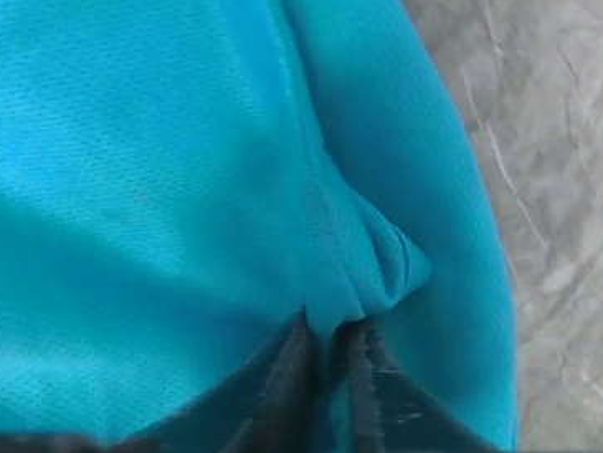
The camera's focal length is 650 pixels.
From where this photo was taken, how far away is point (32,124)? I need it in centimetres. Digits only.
12.4
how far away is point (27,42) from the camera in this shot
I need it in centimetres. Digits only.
12.0
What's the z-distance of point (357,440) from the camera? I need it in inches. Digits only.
3.0
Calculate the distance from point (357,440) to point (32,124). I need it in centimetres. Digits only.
8.5
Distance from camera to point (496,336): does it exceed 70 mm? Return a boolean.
true
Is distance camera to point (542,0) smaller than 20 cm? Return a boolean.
true
